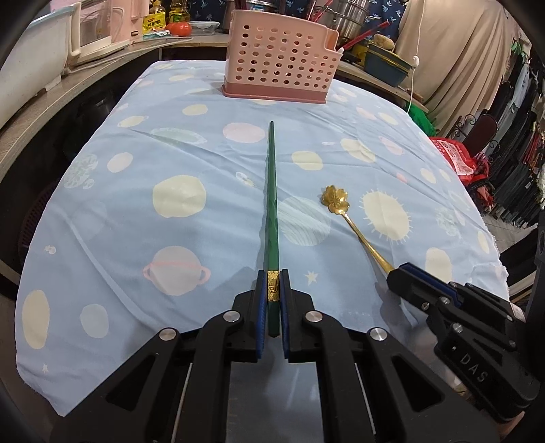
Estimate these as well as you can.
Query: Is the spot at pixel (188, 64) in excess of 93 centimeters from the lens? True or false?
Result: False
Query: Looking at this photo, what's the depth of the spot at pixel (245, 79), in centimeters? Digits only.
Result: 26.4
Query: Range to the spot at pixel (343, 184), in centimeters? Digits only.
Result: 20.5
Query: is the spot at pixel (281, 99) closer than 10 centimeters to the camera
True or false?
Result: False
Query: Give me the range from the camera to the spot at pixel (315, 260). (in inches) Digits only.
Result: 5.9
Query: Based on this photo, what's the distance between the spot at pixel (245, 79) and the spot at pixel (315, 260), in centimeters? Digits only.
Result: 27.9
